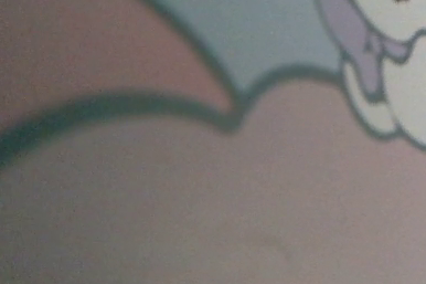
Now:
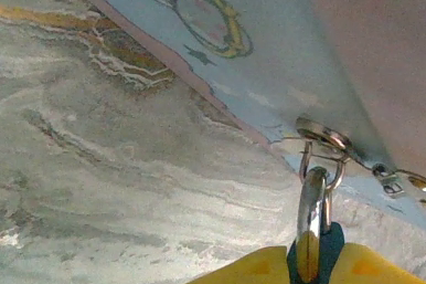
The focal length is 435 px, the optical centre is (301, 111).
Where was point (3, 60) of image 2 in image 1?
out of view
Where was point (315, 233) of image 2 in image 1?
moved
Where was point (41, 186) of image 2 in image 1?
out of view
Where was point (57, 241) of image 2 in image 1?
out of view
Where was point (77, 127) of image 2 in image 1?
out of view
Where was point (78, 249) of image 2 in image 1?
out of view
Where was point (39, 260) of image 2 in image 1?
out of view
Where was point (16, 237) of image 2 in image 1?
out of view
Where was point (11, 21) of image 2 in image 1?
out of view
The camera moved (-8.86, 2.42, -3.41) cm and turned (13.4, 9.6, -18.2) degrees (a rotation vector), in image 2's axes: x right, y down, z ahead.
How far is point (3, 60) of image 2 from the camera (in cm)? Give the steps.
Match in image 1: out of view, so can't triangulate
Depth: about 7.3 cm
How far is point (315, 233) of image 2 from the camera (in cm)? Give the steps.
Match in image 1: it moved, so can't triangulate
Depth: about 8.6 cm
